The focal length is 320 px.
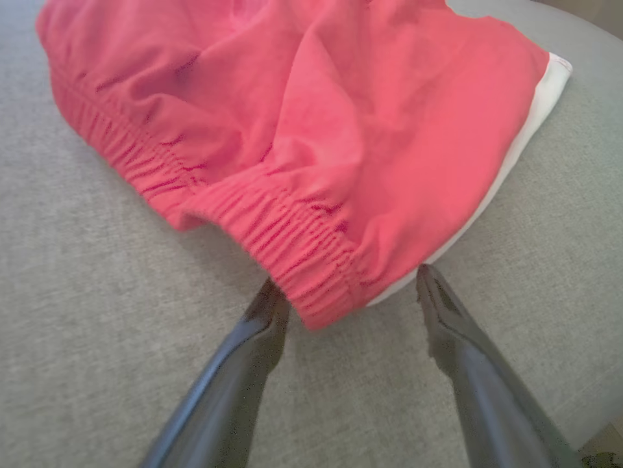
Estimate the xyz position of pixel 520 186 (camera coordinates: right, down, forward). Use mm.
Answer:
(115, -26, 161)

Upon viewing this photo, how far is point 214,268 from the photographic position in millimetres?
116

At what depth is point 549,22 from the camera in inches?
13.69

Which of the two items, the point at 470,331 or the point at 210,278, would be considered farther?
the point at 210,278

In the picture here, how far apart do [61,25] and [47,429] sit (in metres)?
0.136

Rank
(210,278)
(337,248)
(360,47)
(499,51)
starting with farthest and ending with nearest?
1. (499,51)
2. (360,47)
3. (210,278)
4. (337,248)

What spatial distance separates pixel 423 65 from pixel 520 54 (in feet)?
0.286

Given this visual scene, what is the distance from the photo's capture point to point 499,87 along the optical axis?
184 millimetres

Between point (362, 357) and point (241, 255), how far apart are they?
5.7cm

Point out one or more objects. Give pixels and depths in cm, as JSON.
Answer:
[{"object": "garment", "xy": [302, 110], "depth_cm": 12.1}]

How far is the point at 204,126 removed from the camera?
0.123m

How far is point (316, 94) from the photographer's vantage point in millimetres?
122

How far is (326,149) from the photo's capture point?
0.110 metres

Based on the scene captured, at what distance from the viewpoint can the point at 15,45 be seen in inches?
6.71

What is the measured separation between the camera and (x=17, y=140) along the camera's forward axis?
0.441 feet

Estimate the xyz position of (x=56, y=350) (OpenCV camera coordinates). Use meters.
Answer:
(-0.074, 0.034, 0.097)

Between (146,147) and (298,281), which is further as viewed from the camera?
(146,147)
